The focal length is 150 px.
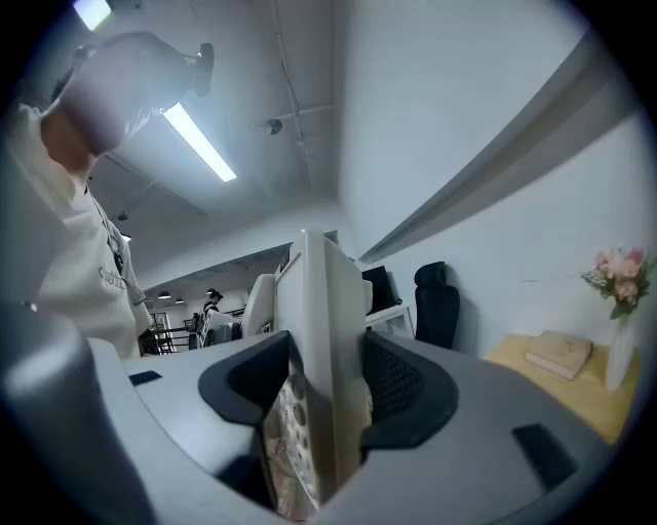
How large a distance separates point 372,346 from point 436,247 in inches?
45.85

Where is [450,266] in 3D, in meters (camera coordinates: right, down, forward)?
(0.805, 0.047, 0.860)

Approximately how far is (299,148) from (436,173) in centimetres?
244.6

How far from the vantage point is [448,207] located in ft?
2.469

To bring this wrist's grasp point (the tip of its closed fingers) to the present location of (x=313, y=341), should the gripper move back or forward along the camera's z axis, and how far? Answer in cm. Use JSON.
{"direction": "back", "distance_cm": 3.2}

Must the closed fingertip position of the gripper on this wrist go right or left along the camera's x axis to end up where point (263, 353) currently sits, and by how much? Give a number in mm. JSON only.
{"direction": "left", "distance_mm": 25}

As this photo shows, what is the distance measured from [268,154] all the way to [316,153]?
822 millimetres

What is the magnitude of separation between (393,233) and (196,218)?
4593 millimetres

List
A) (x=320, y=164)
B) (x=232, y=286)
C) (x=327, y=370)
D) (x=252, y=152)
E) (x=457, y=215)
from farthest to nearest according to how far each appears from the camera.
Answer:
(x=232, y=286) → (x=320, y=164) → (x=252, y=152) → (x=457, y=215) → (x=327, y=370)

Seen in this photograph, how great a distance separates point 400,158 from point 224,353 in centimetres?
111.2

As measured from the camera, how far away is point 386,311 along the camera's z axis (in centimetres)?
168.8

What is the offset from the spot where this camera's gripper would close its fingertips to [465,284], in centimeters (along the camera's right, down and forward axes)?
(83.8, 10.1, 63.8)

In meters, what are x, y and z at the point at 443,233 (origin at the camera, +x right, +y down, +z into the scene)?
(0.748, -0.165, 0.851)

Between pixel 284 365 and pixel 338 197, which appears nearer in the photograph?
pixel 284 365

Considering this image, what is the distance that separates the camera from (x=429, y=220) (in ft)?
3.150

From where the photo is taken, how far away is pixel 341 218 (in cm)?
342.0

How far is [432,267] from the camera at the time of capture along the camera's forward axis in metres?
0.917

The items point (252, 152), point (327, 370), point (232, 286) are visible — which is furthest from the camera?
point (232, 286)

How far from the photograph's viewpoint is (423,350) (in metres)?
0.061

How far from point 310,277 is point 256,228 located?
370.4 cm

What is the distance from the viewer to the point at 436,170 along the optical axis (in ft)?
1.858

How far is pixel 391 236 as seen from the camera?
1.519 meters

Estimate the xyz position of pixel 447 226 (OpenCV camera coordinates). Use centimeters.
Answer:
(73.5, -20.2, 80.3)

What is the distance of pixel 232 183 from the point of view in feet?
8.582

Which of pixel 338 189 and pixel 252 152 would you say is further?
pixel 338 189

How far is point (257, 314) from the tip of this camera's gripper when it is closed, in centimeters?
7.0

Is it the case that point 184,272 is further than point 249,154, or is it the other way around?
point 184,272
